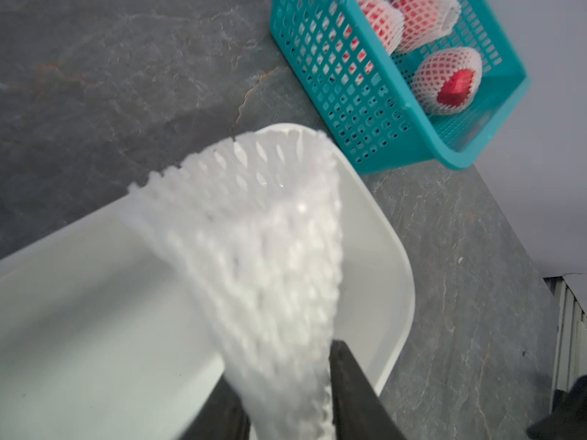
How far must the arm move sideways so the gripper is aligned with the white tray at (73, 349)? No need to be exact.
Left by 0.12 meters

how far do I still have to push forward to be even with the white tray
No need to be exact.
0.03 meters

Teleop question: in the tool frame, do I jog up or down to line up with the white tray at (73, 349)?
Down

